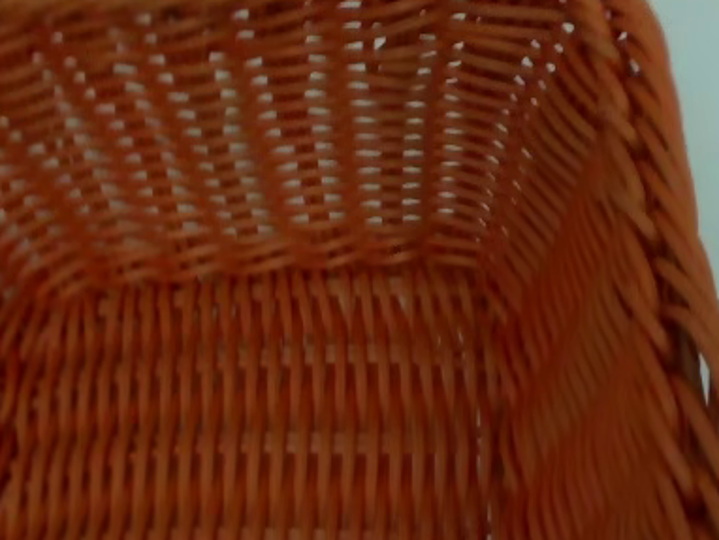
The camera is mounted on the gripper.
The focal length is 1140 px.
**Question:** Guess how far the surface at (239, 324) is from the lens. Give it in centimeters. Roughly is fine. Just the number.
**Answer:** 35

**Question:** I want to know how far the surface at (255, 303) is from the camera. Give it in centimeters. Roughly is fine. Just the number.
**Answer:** 35

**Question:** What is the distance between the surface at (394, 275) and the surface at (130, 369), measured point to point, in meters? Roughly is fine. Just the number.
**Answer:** 0.08

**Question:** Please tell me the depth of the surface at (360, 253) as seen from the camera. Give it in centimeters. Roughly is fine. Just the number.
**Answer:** 35

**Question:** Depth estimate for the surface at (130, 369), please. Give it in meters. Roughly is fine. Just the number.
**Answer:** 0.34

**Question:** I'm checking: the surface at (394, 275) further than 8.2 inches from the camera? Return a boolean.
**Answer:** true

